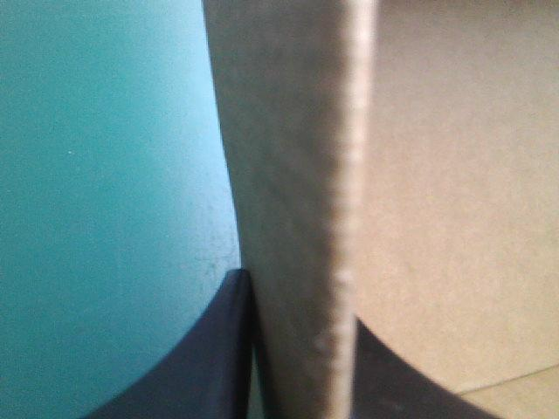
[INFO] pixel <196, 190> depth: 377 mm
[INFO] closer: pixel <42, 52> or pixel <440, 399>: pixel <440, 399>
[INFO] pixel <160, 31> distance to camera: 435 mm
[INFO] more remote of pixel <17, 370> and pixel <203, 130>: pixel <203, 130>
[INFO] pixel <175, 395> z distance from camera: 63 mm
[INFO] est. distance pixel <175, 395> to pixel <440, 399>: 38 mm
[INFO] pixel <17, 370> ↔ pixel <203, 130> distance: 236 mm
